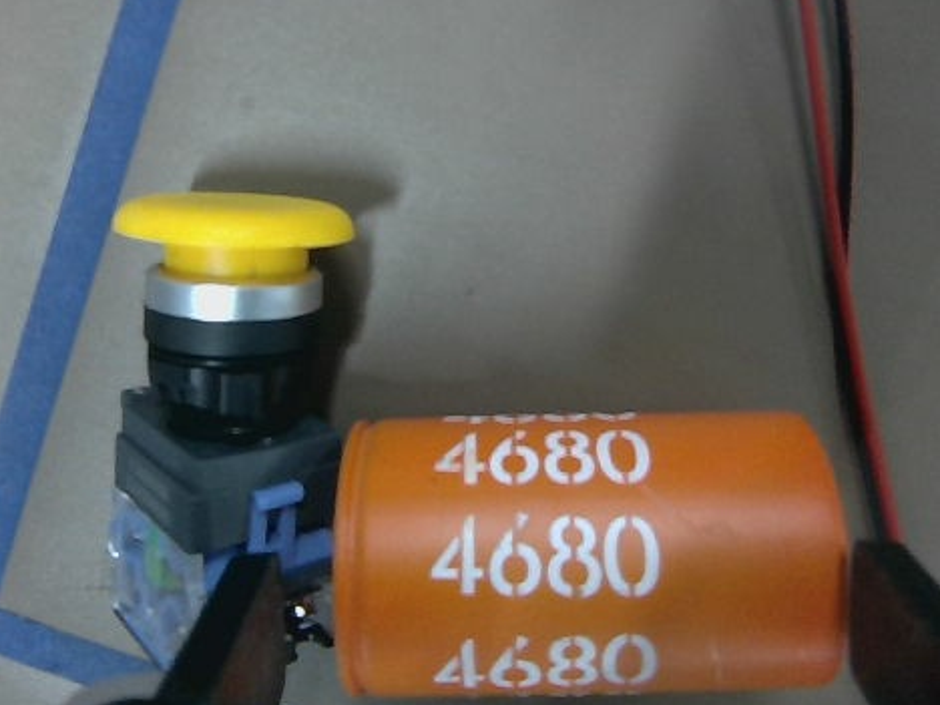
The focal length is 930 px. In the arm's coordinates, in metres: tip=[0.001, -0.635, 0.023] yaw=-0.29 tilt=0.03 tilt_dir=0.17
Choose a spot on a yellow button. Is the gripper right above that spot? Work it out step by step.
Yellow button: at (219, 236)
Where the gripper would land: (557, 568)
Offset right in the picture ≈ -0.052 m
Offset up in the picture ≈ 0.061 m
Picture right, in the arm's axes = (cos(yaw), sin(yaw)) = (cos(-0.29), sin(-0.29)) = (0.958, -0.286)
Picture up, in the arm's axes = (-sin(yaw), cos(yaw)) = (0.286, 0.958)
Move = offset right × picture right + offset up × picture up = -0.052 × (0.958, -0.286) + 0.061 × (0.286, 0.958) = (-0.032, 0.073) m
New position = tip + move = (0.001, -0.635) + (-0.032, 0.073) = (-0.031, -0.562) m
Length of the move = √((-0.032)² + 0.073²) = 0.080 m
Lined up (within 0.02 m)? 0.080 ≥ 0.02, so no
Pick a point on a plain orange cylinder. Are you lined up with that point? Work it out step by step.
Plain orange cylinder: at (523, 553)
Where the gripper would land: (557, 568)
Offset right in the picture ≈ -0.007 m
Offset up in the picture ≈ 0.010 m
Picture right, in the arm's axes = (cos(yaw), sin(yaw)) = (cos(-0.29), sin(-0.29)) = (0.958, -0.286)
Picture up, in the arm's axes = (-sin(yaw), cos(yaw)) = (0.286, 0.958)
Move = offset right × picture right + offset up × picture up = -0.007 × (0.958, -0.286) + 0.010 × (0.286, 0.958) = (-0.004, 0.012) m
New position = tip + move = (0.001, -0.635) + (-0.004, 0.012) = (-0.003, -0.623) m
Length of the move = √((-0.004)² + 0.012²) = 0.013 m
Lined up (within 0.02 m)? 0.013 < 0.02, so yes
